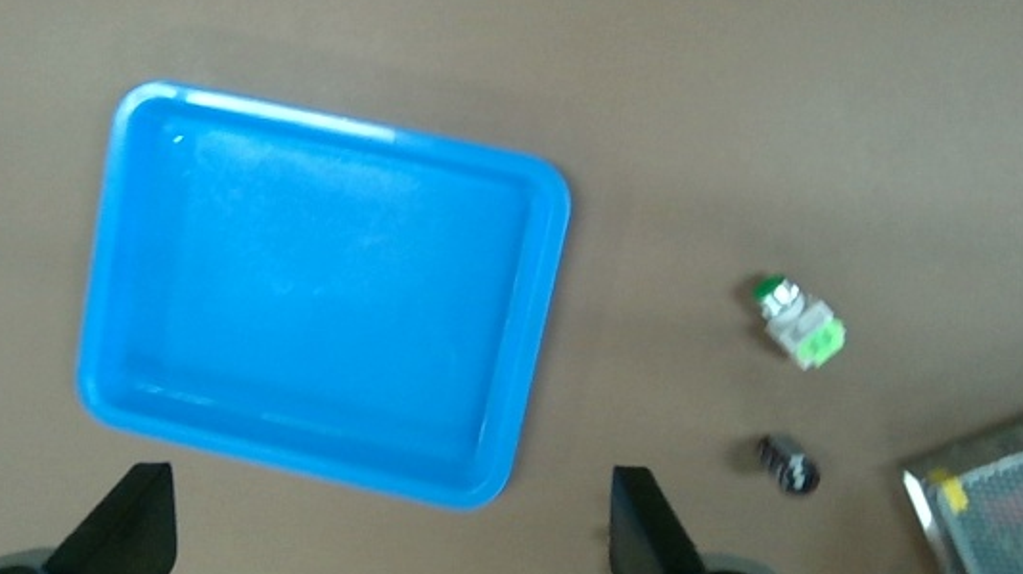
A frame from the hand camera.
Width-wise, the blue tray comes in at 33.2 centimetres.
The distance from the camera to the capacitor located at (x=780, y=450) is 52.4 centimetres.
